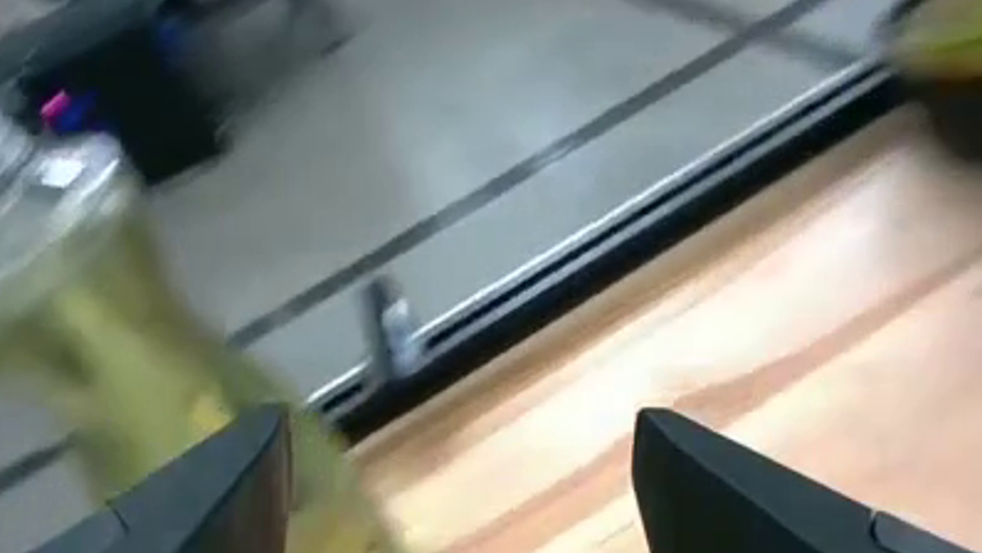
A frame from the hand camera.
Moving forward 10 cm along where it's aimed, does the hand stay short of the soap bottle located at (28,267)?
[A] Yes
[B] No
B

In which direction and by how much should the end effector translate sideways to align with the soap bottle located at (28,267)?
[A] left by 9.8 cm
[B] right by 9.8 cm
A

